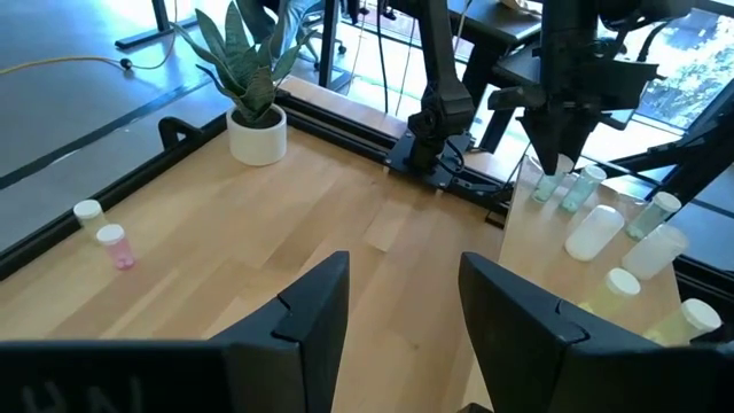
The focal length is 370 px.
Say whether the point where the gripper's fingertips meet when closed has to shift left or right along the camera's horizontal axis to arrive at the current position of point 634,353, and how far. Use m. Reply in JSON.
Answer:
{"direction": "right", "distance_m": 0.022}

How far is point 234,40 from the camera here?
0.565m

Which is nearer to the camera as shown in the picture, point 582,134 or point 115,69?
point 582,134

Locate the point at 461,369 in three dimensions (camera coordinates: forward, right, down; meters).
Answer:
(0.458, 0.113, 0.198)

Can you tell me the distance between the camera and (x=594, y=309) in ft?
1.172

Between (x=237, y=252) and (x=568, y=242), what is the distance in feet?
1.397

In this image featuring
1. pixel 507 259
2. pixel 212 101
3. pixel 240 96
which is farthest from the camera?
pixel 212 101

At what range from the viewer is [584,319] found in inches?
2.70

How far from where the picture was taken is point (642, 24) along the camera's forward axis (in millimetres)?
352

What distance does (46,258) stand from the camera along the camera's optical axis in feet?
1.533

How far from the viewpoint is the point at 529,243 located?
0.423 meters

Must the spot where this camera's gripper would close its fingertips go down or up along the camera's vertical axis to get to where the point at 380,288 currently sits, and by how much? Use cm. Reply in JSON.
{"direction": "down", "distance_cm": 9.1}

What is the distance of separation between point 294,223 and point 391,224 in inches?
6.20

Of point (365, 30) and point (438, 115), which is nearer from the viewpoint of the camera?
point (438, 115)

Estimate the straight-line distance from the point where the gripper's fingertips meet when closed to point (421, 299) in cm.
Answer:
42.9

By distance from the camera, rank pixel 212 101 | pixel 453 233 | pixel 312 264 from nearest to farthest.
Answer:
pixel 312 264 → pixel 453 233 → pixel 212 101

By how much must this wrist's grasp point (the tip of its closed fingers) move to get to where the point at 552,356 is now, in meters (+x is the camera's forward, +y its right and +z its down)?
(-0.049, 0.020, 0.005)

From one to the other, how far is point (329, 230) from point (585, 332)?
0.529 meters

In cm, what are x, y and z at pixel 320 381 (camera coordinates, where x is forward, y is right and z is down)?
(7.5, -1.0, 3.5)

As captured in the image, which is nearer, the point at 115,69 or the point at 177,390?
the point at 177,390

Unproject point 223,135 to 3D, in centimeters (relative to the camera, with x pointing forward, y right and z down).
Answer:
(69.9, -27.8, -14.0)

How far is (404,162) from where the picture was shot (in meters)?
0.692

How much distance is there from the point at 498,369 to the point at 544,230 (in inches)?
15.99

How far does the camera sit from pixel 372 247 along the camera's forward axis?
1.878 ft

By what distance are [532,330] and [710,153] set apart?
0.586 metres

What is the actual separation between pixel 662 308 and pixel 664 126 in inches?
123.46

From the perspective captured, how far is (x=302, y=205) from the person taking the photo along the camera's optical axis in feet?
1.998
